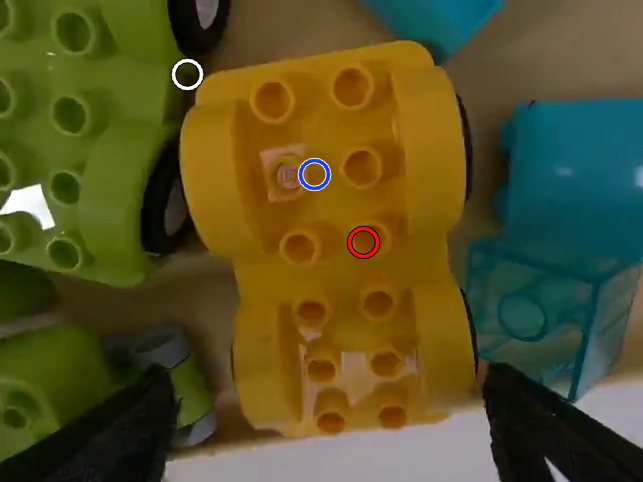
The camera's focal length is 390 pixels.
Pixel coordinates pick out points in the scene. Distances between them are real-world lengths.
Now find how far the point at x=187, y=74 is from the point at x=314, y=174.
4.0 cm.
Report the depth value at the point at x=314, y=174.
8.4 cm.
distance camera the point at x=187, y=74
9.1 cm.
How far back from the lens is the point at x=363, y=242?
8.7 cm.
